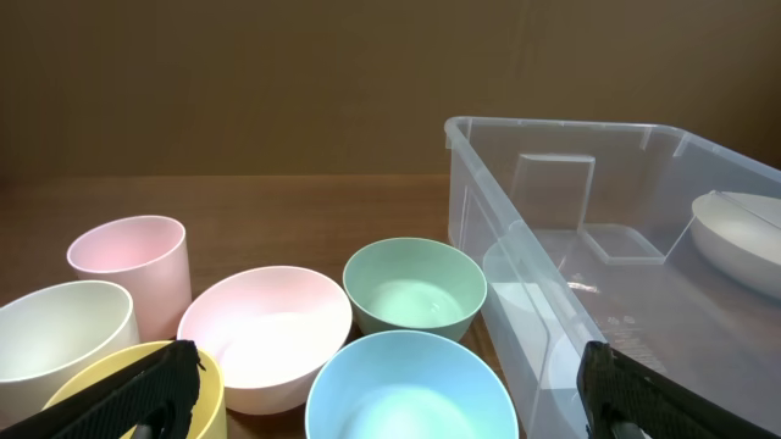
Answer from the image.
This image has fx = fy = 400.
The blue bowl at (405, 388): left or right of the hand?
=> That's right.
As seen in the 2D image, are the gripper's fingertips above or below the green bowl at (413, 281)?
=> The gripper's fingertips appear below the green bowl at (413, 281) in the 2D image.
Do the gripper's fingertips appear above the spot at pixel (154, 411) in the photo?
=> Yep.
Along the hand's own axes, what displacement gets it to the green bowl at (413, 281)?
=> The gripper should go 21 mm right, 151 mm down and 251 mm forward.
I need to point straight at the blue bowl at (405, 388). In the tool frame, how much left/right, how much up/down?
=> In the tool frame, pointing the fingers straight at the blue bowl at (405, 388) calls for a shift of 10 mm right and 156 mm down.
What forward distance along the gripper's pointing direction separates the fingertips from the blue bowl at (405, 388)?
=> 127 mm.
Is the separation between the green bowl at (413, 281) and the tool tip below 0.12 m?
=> Nope
